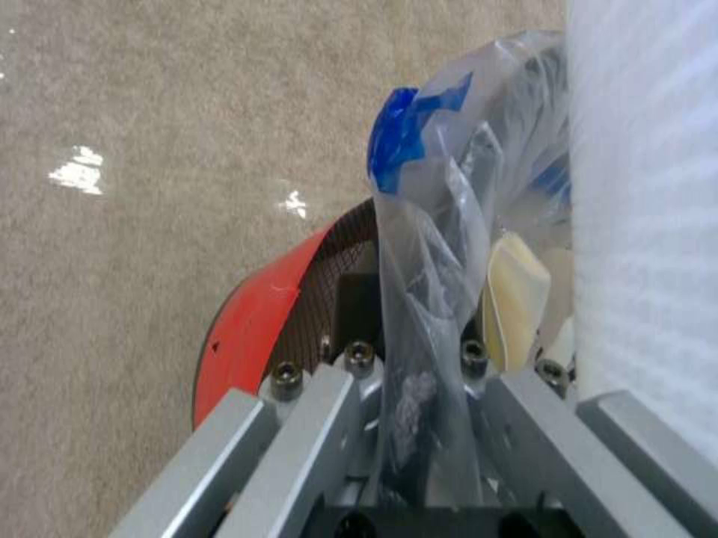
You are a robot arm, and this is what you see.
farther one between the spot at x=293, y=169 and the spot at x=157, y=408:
spot at x=293, y=169
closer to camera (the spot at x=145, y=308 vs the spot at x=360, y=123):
spot at x=145, y=308
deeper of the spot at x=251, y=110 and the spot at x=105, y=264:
spot at x=251, y=110
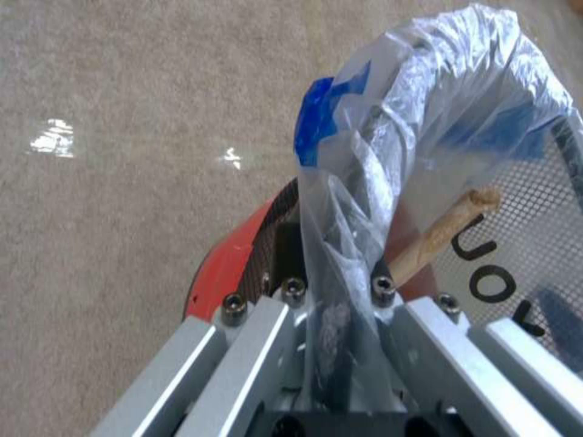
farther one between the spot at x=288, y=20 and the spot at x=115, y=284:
spot at x=288, y=20
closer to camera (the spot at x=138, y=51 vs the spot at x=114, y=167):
spot at x=114, y=167
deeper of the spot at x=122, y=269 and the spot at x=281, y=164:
spot at x=281, y=164
